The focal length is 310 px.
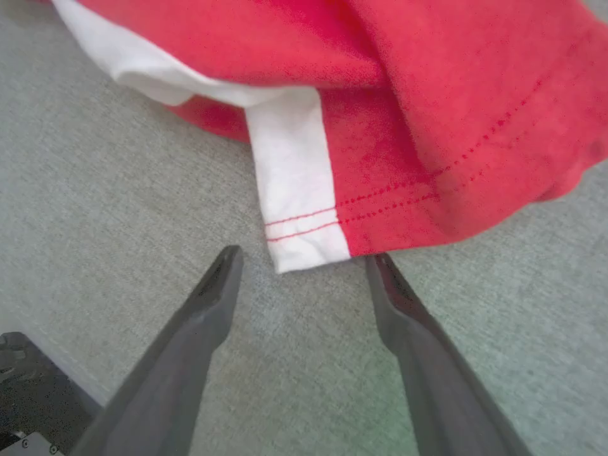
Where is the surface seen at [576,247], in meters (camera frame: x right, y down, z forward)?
(0.084, 0.006, 0.097)

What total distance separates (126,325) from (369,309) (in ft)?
0.287

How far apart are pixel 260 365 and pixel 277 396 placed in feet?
0.035

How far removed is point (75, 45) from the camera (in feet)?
0.440

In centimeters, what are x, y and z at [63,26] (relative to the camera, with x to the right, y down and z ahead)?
(-11.1, -9.3, 13.6)

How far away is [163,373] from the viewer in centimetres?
6.1

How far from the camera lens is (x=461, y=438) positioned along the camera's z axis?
5.6cm

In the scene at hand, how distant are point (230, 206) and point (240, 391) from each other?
6.3 centimetres

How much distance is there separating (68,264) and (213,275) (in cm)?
7.4

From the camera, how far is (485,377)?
94mm

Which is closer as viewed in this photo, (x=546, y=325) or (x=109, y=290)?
(x=546, y=325)

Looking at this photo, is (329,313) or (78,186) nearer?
(329,313)

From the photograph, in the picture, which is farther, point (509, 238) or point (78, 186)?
point (78, 186)

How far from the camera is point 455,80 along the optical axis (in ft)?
0.273

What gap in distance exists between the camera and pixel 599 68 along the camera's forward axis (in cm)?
8.0

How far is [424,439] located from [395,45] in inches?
3.61

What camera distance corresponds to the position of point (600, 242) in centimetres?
9.7

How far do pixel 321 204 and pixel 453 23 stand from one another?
0.060 metres

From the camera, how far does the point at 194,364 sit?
0.226 ft

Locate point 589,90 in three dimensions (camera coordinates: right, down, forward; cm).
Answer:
(7.5, -3.6, 8.2)

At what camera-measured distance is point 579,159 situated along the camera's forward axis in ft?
0.289
